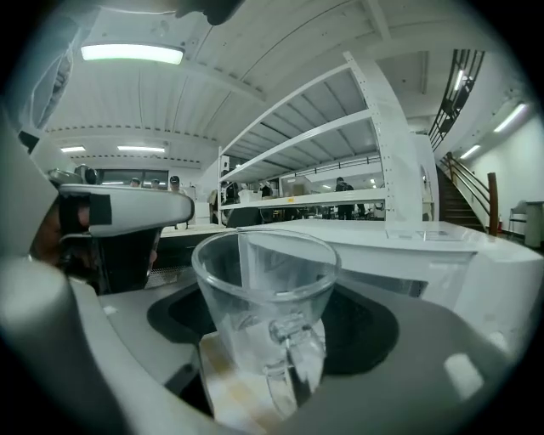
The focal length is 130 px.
The distance between the lens and point (246,115) is 220 centimetres.
The depth of point (212,186) is 469 centimetres.
The actual distance between point (205,121) and point (239,170) is close to 198 centimetres.
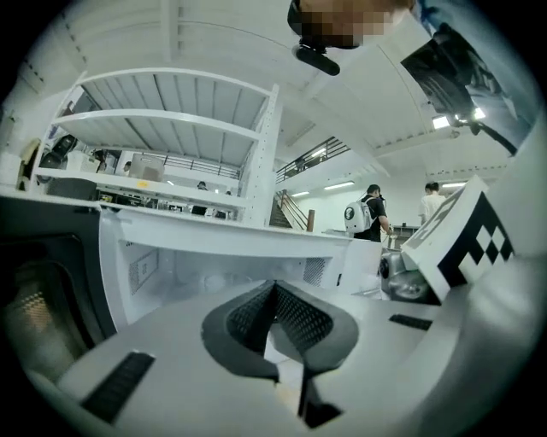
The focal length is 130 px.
The distance between the lens and point (188,142) is 80 centimetres.
The depth of point (188,231) is 11 centimetres.
The actual distance between point (188,231) and point (336,266) is close to 22 centimetres.
